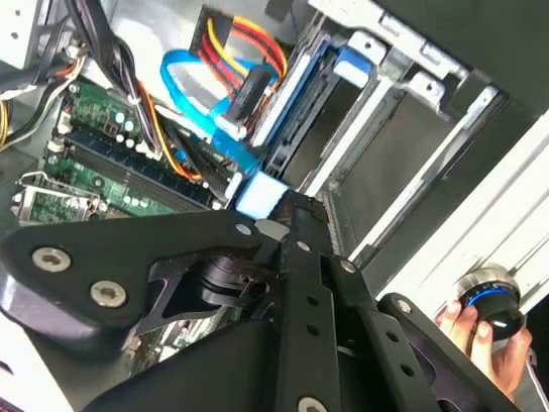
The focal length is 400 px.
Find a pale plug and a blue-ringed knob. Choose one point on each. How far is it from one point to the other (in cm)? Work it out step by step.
Pale plug: pixel (259, 193), depth: about 22.1 cm
Blue-ringed knob: pixel (488, 295), depth: about 41.7 cm
Offset across the image: about 24.8 cm
Depth offset = 41.7 - 22.1 = 19.6 cm
Distance = sqrt(offset across the image^2 + depth offset^2) = sqrt(24.8^2 + 19.6^2) = 31.6 cm
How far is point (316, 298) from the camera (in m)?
0.09
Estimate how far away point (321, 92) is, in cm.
19.8
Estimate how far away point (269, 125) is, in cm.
21.2
